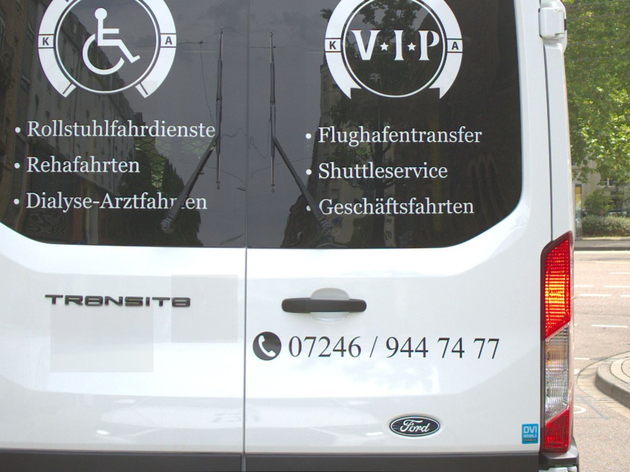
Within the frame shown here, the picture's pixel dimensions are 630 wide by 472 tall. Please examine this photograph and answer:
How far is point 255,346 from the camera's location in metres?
3.72

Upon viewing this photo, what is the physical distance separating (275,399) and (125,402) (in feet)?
1.35

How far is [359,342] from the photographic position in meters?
3.79

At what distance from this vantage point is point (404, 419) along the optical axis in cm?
374

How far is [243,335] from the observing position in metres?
3.74

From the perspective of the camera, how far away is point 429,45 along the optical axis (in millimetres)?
3970

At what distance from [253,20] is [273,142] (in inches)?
14.3

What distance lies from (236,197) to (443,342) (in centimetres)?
71

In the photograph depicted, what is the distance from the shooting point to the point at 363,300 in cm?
375

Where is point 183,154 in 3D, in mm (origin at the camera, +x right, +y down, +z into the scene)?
(-365, -224, 3744)

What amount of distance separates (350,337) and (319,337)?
0.30ft

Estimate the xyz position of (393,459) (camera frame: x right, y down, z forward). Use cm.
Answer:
(22, 62, 376)

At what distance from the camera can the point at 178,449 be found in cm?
375

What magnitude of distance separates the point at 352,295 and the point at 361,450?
16.7 inches

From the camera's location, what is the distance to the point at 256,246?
3.79 meters

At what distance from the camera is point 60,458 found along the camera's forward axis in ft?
12.3

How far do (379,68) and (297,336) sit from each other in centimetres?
78

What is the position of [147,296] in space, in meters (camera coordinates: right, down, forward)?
(-0.47, 0.17, 3.77)
